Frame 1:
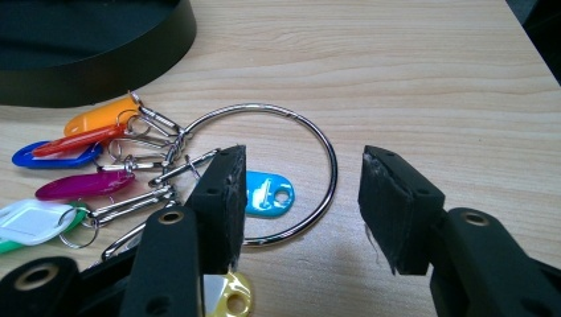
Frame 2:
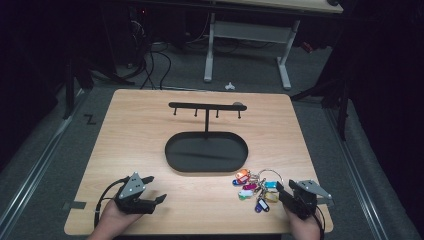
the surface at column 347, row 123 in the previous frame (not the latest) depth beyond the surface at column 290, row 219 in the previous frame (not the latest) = 1.3 in
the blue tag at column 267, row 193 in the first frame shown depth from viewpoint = 5.3 in
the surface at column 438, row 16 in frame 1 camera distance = 8.9 in
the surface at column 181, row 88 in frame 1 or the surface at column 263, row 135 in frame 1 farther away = the surface at column 181, row 88 in frame 1
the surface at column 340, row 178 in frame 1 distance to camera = 5.6 in
